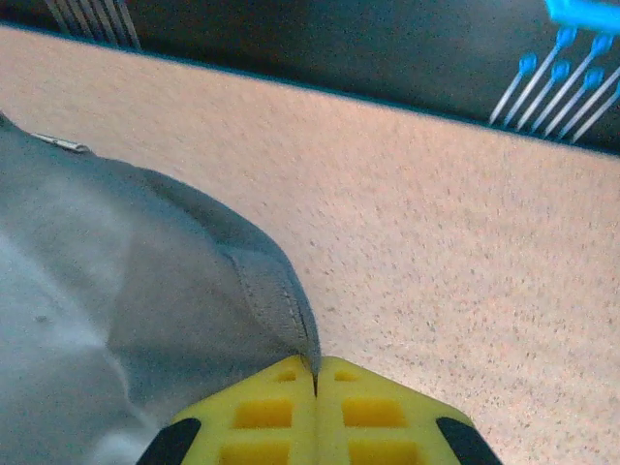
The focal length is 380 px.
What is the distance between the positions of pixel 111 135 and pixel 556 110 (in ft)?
1.792

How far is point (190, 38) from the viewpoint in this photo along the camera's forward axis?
50.3cm

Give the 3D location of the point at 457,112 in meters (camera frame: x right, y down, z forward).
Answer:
(0.196, -0.165, 0.505)

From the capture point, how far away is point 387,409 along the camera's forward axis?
71 millimetres

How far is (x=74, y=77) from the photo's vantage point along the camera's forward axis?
0.492 meters

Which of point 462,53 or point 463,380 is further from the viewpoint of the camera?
point 462,53

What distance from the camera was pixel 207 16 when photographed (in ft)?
1.537

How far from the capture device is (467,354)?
36.3cm

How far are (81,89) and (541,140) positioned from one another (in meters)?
0.604

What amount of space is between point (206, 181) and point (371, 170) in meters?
0.192

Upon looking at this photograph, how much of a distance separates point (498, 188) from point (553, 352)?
190 mm

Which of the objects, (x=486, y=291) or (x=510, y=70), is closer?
(x=486, y=291)

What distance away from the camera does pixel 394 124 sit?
48.5 cm

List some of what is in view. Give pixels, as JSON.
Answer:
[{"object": "t-shirt", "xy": [146, 292]}]

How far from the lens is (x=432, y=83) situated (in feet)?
1.561

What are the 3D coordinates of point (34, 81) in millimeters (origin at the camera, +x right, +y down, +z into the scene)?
(-358, -200, 485)

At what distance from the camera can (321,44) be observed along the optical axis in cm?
46.4

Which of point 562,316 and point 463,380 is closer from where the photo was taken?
point 463,380
